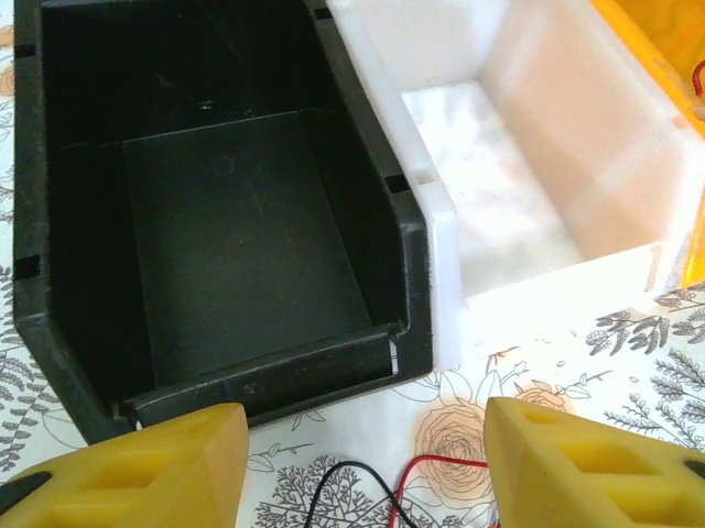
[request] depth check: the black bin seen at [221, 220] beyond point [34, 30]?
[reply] yes
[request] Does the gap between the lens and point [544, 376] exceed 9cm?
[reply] yes
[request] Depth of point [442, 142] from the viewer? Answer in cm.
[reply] 25.2cm
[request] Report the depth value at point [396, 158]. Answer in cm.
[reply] 14.6cm
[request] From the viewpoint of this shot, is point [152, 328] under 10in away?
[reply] yes
